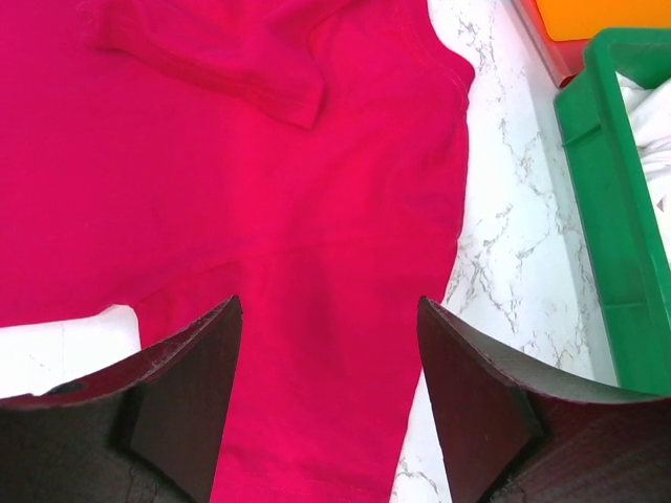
### If the camera turned away from the green tray located at (632, 275) by mistake, from which edge of the view would the green tray located at (632, 275) leave, right or left?
right

### Would a gripper nudging the green tray located at (632, 275) straight to the image's vertical midline push it left or right?
left

